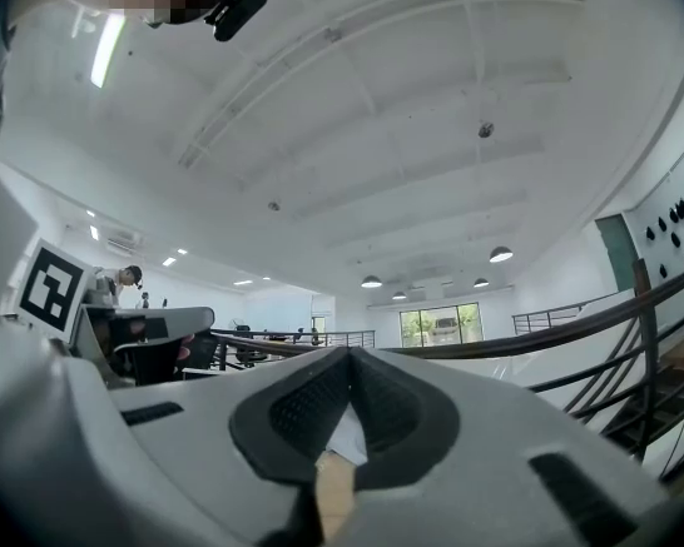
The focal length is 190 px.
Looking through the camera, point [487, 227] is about 410 cm away.
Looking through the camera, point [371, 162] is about 280 cm away.
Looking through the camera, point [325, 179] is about 320 cm away.
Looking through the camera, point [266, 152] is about 249 cm away.
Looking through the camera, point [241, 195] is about 325 cm away.
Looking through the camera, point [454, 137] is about 217 cm away.
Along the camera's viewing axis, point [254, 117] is 190 cm out.
